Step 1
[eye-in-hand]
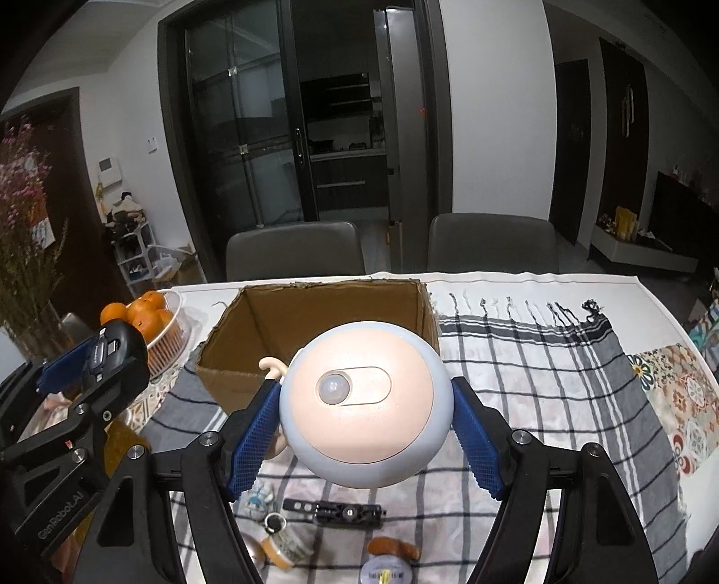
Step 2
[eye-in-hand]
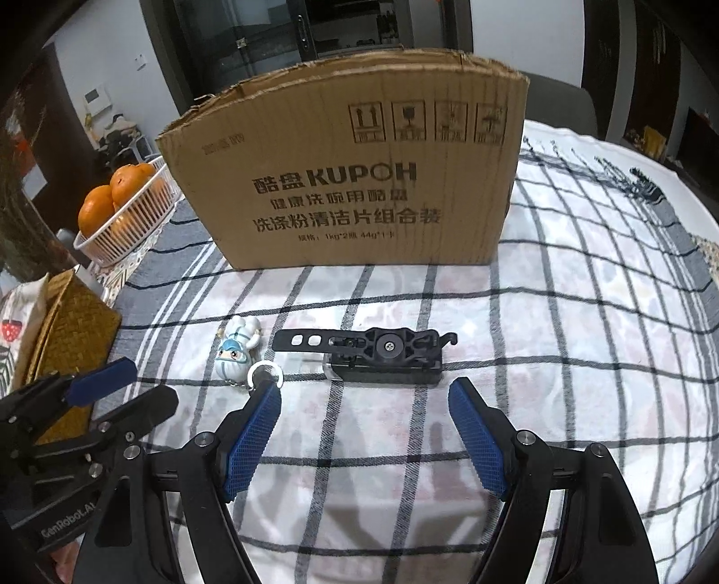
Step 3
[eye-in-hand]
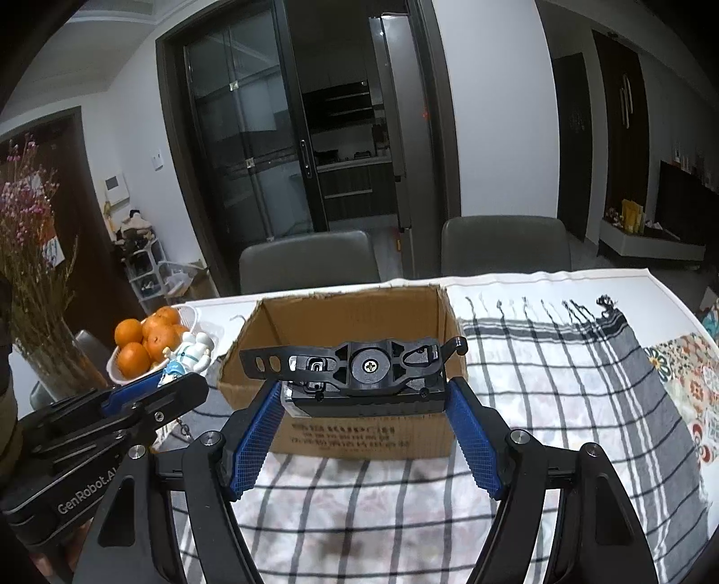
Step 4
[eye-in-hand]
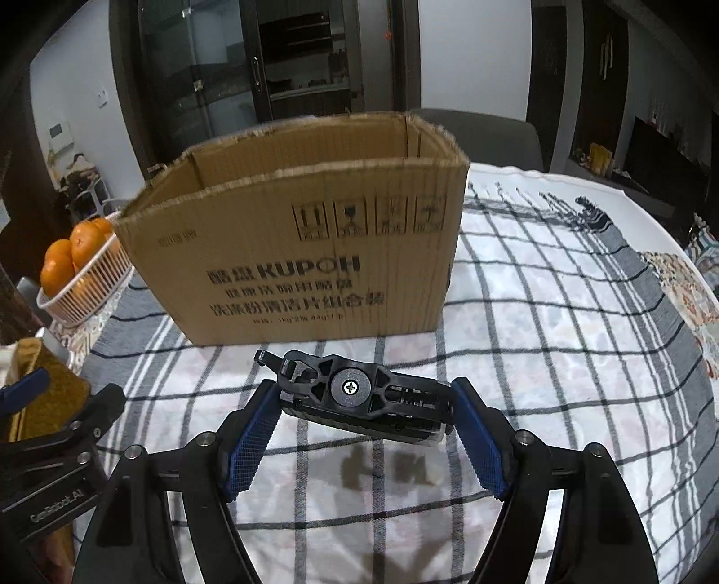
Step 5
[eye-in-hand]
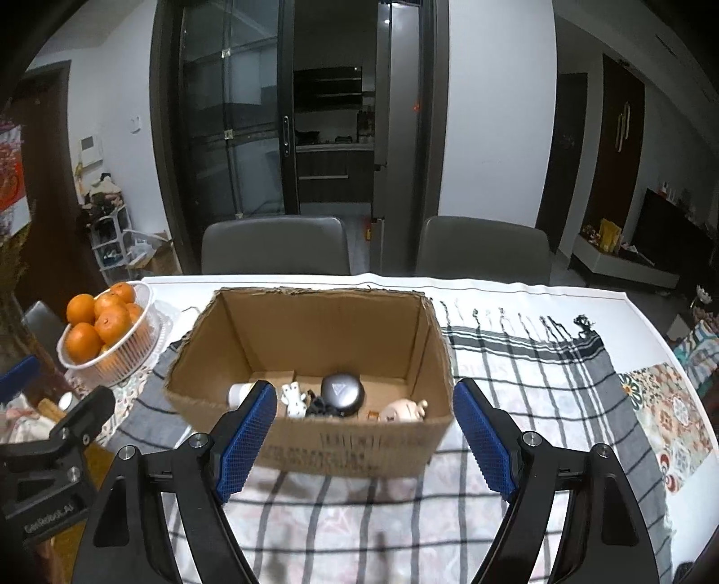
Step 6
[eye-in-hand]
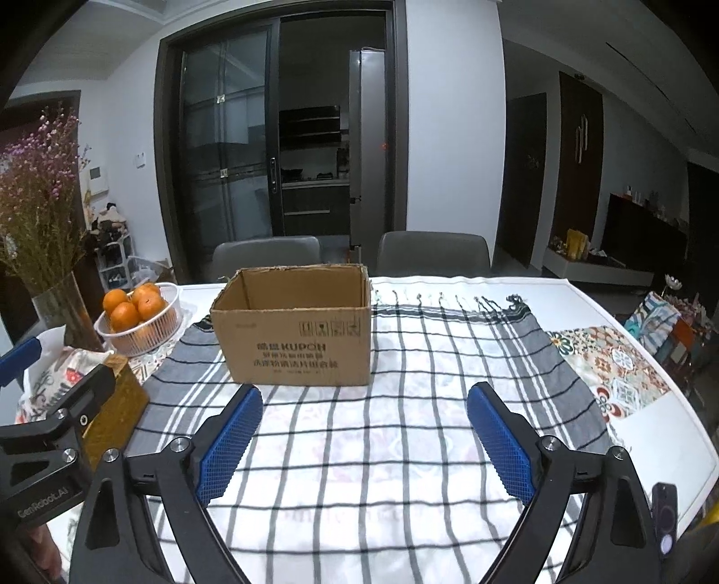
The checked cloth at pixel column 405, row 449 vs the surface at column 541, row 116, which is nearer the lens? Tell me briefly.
The checked cloth at pixel column 405, row 449, it seems.
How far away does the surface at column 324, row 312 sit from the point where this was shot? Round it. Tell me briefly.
The depth is 35 centimetres.
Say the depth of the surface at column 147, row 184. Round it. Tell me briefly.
Depth: 125 centimetres.
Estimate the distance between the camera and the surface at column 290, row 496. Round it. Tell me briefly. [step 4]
It's roughly 15 centimetres from the lens.
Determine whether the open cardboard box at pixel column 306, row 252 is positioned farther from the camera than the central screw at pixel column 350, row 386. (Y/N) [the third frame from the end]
Y
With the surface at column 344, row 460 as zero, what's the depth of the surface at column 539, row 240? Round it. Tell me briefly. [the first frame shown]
The gap is 51 centimetres.
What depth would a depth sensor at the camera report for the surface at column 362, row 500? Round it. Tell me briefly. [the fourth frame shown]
Maybe 15 centimetres.
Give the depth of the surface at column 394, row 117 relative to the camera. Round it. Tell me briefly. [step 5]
Its depth is about 120 centimetres.
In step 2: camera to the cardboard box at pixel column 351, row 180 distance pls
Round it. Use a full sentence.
The cardboard box at pixel column 351, row 180 sits about 15 centimetres away.
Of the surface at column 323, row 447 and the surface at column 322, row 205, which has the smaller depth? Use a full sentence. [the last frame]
It looks like the surface at column 323, row 447 is nearer.
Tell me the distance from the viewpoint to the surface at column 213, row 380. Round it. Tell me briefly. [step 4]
Maybe 21 centimetres.
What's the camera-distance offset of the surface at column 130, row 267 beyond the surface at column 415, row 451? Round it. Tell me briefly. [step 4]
It's 18 centimetres farther away.
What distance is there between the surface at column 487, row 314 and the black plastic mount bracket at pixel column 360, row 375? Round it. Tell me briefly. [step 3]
About 45 centimetres, straight-line.
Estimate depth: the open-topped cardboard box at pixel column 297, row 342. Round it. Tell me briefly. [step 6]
38 centimetres, roughly.
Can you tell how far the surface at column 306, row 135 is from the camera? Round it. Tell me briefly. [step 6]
I'd estimate 297 centimetres.
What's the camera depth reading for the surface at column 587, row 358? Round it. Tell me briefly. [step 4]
20 centimetres.
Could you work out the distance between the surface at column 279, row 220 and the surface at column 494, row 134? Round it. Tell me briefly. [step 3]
127 centimetres
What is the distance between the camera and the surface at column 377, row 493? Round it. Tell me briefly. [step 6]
About 28 centimetres from the camera.
